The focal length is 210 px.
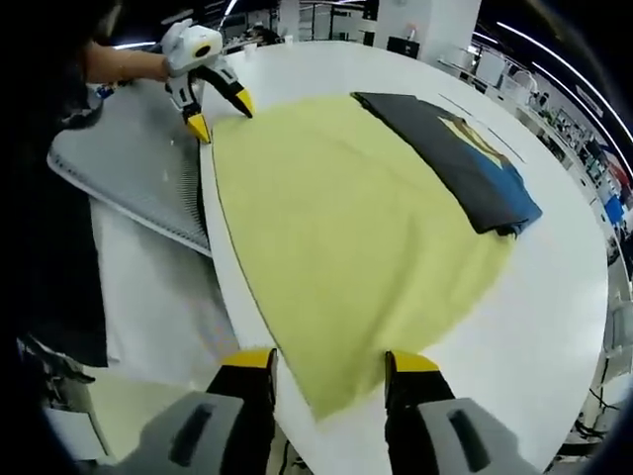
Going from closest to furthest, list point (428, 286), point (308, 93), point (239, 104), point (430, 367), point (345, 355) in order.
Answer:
point (430, 367) → point (345, 355) → point (428, 286) → point (239, 104) → point (308, 93)

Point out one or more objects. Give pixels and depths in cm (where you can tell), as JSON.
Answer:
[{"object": "garment", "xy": [457, 153], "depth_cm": 22.3}, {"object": "chair", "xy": [130, 167]}, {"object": "cloth", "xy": [336, 228], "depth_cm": 15.8}]

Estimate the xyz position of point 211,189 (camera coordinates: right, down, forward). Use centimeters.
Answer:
(-11.6, -6.3, 17.7)

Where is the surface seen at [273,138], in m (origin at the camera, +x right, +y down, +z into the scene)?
(-0.064, -0.137, 0.215)

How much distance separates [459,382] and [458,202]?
0.560ft

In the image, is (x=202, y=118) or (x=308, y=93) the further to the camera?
(x=308, y=93)

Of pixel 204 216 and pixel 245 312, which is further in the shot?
pixel 204 216

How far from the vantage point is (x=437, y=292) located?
137 mm

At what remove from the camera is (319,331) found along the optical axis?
12.3 centimetres

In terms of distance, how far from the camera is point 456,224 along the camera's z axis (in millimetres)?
168

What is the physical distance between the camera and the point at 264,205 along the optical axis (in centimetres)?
16.6

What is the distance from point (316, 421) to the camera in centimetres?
9.6

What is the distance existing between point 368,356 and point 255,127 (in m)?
0.28

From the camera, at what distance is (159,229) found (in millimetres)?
126

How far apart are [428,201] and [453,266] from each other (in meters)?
0.07

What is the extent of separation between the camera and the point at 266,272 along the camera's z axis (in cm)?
14.0

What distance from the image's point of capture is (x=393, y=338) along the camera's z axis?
12.1cm

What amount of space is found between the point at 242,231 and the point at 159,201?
0.270 ft
